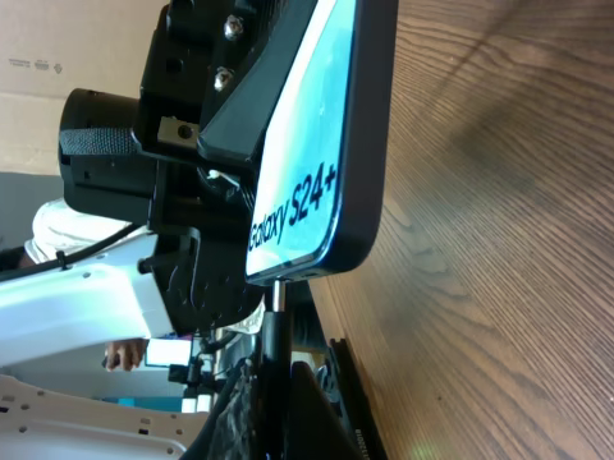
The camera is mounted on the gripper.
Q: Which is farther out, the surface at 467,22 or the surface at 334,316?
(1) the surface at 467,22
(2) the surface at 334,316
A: 2
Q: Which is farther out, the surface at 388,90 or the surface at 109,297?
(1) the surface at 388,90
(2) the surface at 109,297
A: 2
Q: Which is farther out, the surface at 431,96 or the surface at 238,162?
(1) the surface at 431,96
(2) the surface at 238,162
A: 1
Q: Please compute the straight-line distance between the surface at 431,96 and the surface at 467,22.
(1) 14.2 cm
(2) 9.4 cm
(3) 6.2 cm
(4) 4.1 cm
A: 3
